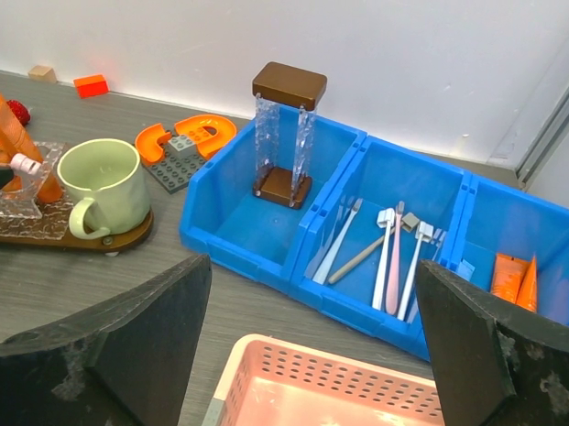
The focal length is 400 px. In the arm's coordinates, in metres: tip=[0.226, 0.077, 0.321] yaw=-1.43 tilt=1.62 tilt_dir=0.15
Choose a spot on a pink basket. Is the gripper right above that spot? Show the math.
Pink basket: pixel (300, 393)
Going straight down, the gripper lands: below the picture
Offset right in the picture ≈ 0.018 m
Offset up in the picture ≈ 0.059 m
Picture right, in the arm's axes = (cos(yaw), sin(yaw)) = (cos(-1.43), sin(-1.43)) = (0.140, -0.990)
Picture up, in the arm's axes = (-sin(yaw), cos(yaw)) = (0.990, 0.140)
Move = offset right * picture right + offset up * picture up = 0.018 * (0.140, -0.990) + 0.059 * (0.990, 0.140) = (0.061, -0.010) m
Target = tip + move = (0.226, 0.077) + (0.061, -0.010) = (0.287, 0.067) m
Distance to move = sqrt(0.061^2 + (-0.010)^2) = 0.062 m
Lined up (within 0.02 m)? 0.062 >= 0.02, so no
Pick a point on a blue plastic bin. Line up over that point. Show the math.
Blue plastic bin: pixel (238, 228)
Going straight down, the gripper lands: below the picture
Offset right in the picture ≈ -0.077 m
Offset up in the picture ≈ 0.280 m
Picture right, in the arm's axes = (cos(yaw), sin(yaw)) = (cos(-1.43), sin(-1.43)) = (0.140, -0.990)
Picture up, in the arm's axes = (-sin(yaw), cos(yaw)) = (0.990, 0.140)
Move = offset right * picture right + offset up * picture up = -0.077 * (0.140, -0.990) + 0.280 * (0.990, 0.140) = (0.266, 0.115) m
Target = tip + move = (0.226, 0.077) + (0.266, 0.115) = (0.492, 0.192) m
Distance to move = sqrt(0.266^2 + 0.115^2) = 0.290 m
Lined up before the move (within 0.02 m)? 0.290 >= 0.02, so no
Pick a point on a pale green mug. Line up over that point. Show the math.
Pale green mug: pixel (100, 169)
Going straight down, the gripper lands: below the picture
Offset right in the picture ≈ -0.250 m
Offset up in the picture ≈ 0.294 m
Picture right, in the arm's axes = (cos(yaw), sin(yaw)) = (cos(-1.43), sin(-1.43)) = (0.140, -0.990)
Picture up, in the arm's axes = (-sin(yaw), cos(yaw)) = (0.990, 0.140)
Move = offset right * picture right + offset up * picture up = -0.250 * (0.140, -0.990) + 0.294 * (0.990, 0.140) = (0.256, 0.289) m
Target = tip + move = (0.226, 0.077) + (0.256, 0.289) = (0.482, 0.366) m
Distance to move = sqrt(0.256^2 + 0.289^2) = 0.386 m
Lined up before the move (within 0.02 m)? 0.386 >= 0.02, so no
